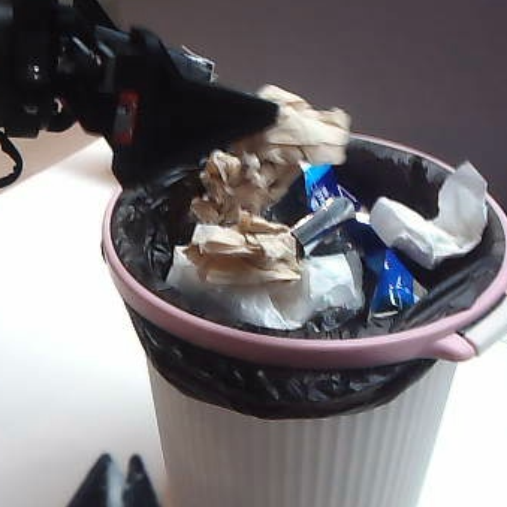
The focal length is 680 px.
40 cm forward along the gripper axis — would that still leave it short of the trash can at x=298, y=441? Return a boolean.
Answer:
false
Am I to the right of the trash can at x=298, y=441, meaning I should slide left? Return a boolean.
Answer:
false
